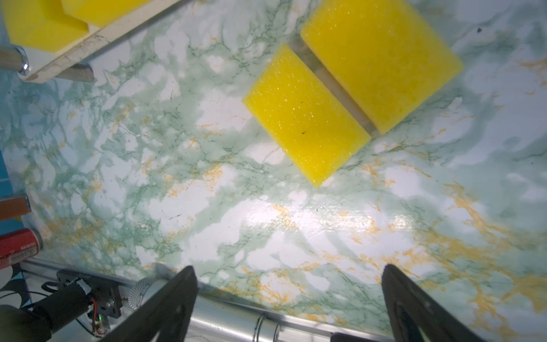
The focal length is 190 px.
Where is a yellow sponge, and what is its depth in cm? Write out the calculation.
Position in the image: (308, 122)
Opposite edges: (262, 73), (344, 163)
Span in the image = sqrt((344 - 262)**2 + (163 - 73)**2) = 122 px
Real span ~ 11.3 cm
Distance from the camera = focal length * real span / span in the image = 190 * 11.3 / 122 = 17.6 cm
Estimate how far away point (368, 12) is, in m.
0.152
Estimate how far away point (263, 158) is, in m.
0.225
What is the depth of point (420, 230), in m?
0.182
